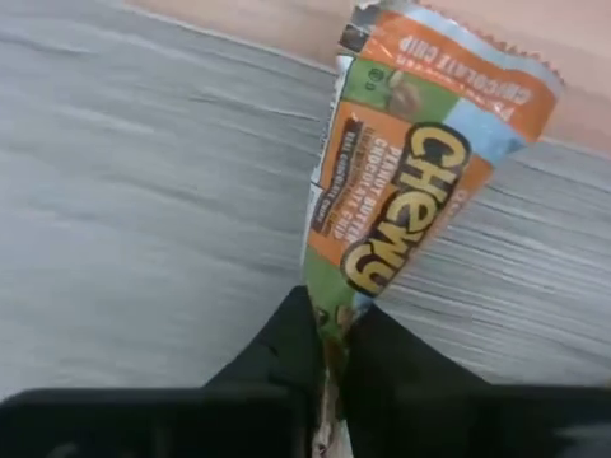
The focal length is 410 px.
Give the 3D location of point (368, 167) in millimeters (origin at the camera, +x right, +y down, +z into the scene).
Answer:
(13, -13, 85)

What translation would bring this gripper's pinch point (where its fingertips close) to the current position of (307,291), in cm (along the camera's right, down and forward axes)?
(-0.3, -0.4, -1.0)

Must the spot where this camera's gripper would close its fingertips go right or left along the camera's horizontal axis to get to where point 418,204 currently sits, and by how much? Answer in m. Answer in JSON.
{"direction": "right", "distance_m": 0.019}

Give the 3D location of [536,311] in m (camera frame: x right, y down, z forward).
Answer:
(0.070, 0.025, 0.128)

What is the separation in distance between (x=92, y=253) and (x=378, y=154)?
0.09m

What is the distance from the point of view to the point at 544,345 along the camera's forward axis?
0.13 m

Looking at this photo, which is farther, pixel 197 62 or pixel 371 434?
pixel 197 62

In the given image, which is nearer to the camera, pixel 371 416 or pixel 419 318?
pixel 371 416

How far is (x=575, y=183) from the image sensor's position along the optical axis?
0.387 feet

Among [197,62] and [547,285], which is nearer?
[197,62]

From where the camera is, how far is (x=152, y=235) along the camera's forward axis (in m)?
0.12

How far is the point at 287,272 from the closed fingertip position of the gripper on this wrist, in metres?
0.02

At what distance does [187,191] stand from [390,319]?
65 millimetres

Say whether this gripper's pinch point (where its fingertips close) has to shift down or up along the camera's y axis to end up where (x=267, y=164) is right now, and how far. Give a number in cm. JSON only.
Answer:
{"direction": "up", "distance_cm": 3.6}

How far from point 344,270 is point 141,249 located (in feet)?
0.21

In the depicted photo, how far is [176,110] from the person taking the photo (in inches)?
4.25

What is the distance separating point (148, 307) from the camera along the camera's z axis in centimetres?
12.3

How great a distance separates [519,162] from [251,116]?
0.07 metres

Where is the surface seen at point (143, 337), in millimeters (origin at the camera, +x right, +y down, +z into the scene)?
(-51, 34, 126)

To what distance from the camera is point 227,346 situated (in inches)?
4.99

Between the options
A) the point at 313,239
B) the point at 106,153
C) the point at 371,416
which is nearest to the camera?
the point at 371,416

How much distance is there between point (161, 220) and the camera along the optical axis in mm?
116

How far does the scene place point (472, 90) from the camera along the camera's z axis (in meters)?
0.08

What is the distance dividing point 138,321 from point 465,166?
0.10 m

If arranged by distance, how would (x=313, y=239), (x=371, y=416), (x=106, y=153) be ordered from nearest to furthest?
(x=371, y=416), (x=313, y=239), (x=106, y=153)

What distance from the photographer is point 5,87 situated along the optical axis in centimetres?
10.4

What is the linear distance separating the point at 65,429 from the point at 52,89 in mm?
101
